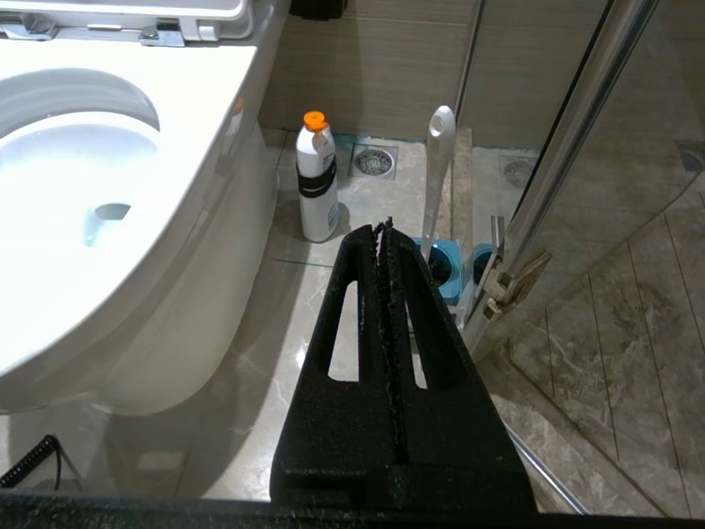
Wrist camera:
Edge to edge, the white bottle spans 6 cm.
